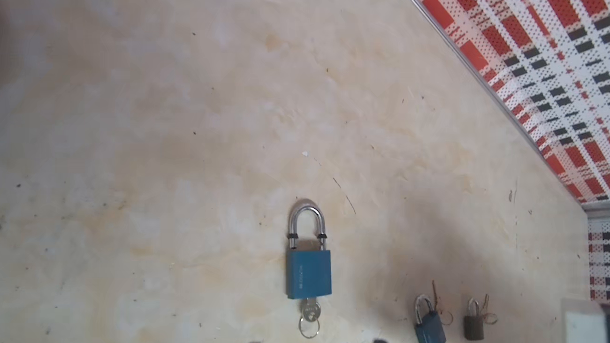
### Estimate the small blue padlock seen at [308, 264]'s real width, not how big it looks in the image. Give it in inches.
around 1.4 in

### Between the small blue padlock seen at [308, 264] and the dark padlock seen at [474, 319], which is nearer the lens?
the small blue padlock

